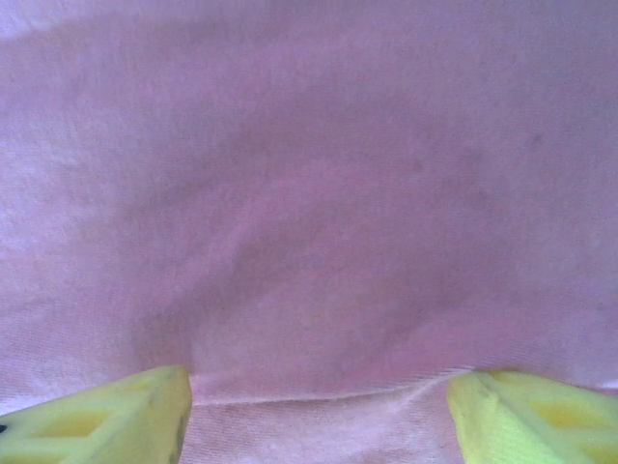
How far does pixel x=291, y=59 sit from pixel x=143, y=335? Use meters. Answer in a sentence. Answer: The distance separating pixel x=143, y=335 and pixel x=291, y=59 is roughly 0.077 meters.
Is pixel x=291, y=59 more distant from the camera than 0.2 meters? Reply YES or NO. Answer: NO
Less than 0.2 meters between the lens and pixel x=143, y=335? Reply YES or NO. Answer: YES
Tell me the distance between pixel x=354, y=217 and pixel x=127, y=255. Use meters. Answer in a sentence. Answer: Pixel x=354, y=217 and pixel x=127, y=255 sit about 0.058 meters from each other.
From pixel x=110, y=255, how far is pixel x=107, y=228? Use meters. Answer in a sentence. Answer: Pixel x=110, y=255 and pixel x=107, y=228 are 0.007 meters apart.
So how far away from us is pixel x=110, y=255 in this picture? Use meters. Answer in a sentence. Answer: Pixel x=110, y=255 has a depth from the camera of 0.095 meters.
